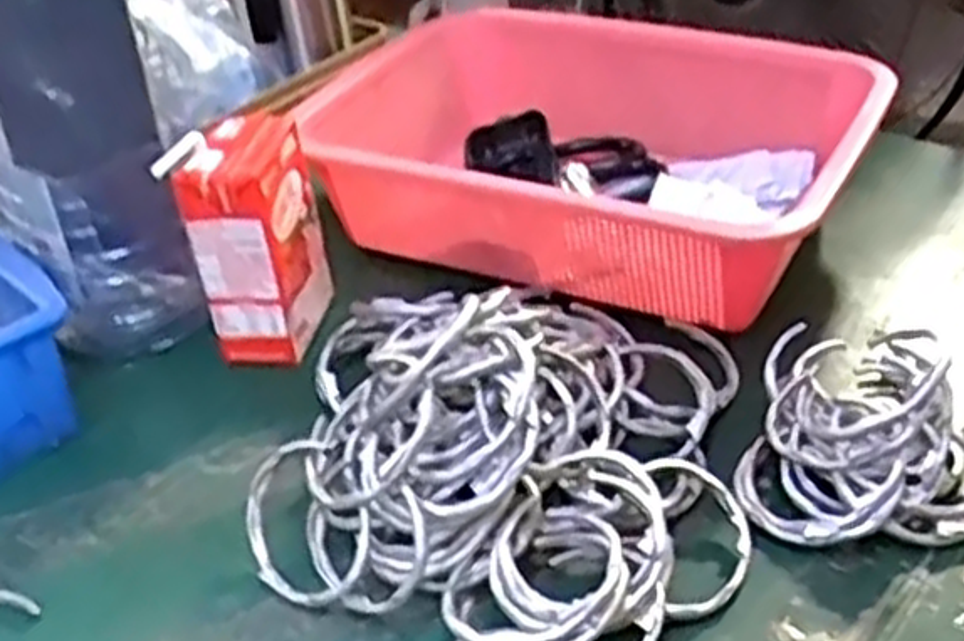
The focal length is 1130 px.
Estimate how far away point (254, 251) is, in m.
0.546
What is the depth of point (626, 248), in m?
0.598
